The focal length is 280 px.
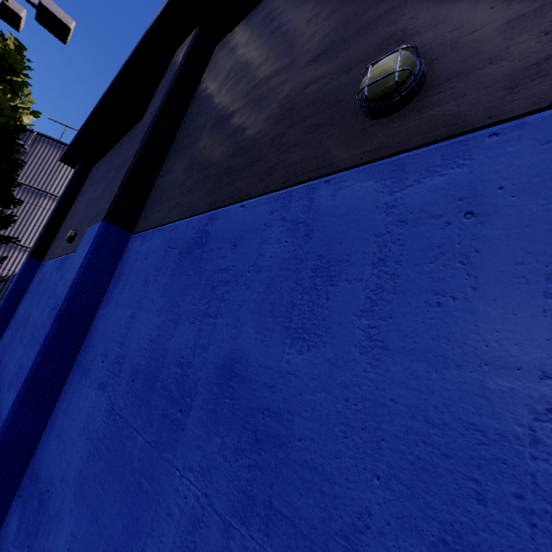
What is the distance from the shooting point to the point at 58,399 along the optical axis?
13.8 ft

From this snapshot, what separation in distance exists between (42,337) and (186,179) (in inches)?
129

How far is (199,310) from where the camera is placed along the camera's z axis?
267 centimetres

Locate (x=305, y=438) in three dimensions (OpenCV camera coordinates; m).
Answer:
(0.16, 0.89, 1.52)

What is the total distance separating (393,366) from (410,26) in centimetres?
273

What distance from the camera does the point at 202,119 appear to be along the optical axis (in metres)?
4.97

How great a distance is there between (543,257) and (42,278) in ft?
42.7

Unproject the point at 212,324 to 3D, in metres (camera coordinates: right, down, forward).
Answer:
(-0.56, 0.43, 2.45)

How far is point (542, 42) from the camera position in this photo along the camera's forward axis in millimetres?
1515

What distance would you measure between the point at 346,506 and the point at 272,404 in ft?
2.08

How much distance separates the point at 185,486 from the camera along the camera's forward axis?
1937 millimetres

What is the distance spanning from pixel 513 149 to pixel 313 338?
57.3 inches

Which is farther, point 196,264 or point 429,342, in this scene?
point 196,264

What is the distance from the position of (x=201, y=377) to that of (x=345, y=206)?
1.76 metres

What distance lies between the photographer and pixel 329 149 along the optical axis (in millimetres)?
2338

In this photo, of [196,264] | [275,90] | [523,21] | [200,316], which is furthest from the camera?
[275,90]

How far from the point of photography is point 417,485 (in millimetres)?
1143

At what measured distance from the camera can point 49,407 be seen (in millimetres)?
4129

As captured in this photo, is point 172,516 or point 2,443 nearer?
point 172,516

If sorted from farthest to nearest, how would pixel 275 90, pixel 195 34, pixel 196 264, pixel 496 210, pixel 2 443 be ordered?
pixel 195 34
pixel 2 443
pixel 275 90
pixel 196 264
pixel 496 210

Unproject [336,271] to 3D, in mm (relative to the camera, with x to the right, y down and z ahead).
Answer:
(399, -31, 1812)

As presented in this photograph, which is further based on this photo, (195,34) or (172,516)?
(195,34)

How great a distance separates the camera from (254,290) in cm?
226
